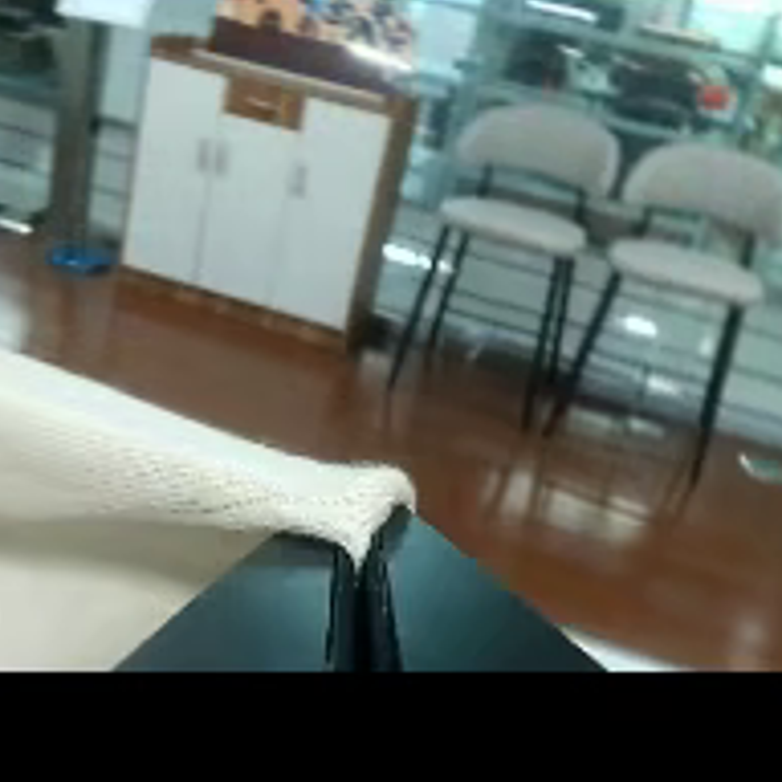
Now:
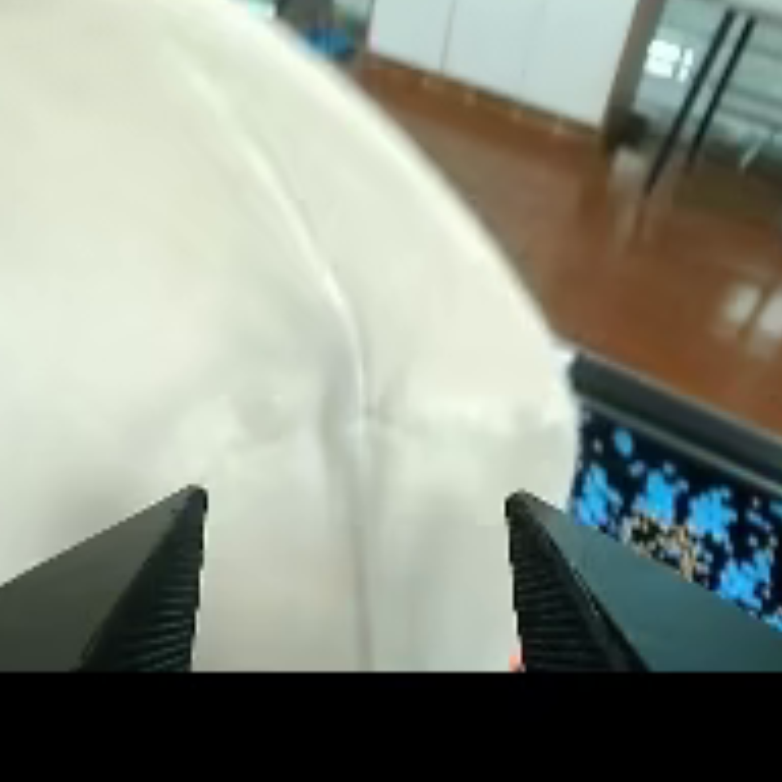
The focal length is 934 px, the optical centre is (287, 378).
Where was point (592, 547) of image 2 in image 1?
on the gripper
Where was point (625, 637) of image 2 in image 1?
on the gripper
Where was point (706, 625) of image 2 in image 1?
on the gripper
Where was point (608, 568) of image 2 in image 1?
on the gripper
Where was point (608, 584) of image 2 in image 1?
on the gripper
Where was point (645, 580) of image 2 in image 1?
on the gripper
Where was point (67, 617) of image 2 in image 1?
on the gripper
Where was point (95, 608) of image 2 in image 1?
on the gripper
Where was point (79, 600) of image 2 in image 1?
on the gripper
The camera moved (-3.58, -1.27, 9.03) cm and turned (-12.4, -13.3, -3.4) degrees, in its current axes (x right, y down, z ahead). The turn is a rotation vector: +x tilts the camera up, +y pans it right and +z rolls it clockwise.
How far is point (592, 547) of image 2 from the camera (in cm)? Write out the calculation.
Same point in image 1: it moves with the camera, so can't triangulate
Estimated depth ≈ 13.9 cm
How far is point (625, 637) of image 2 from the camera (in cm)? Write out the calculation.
Same point in image 1: it moves with the camera, so can't triangulate
Estimated depth ≈ 11.5 cm
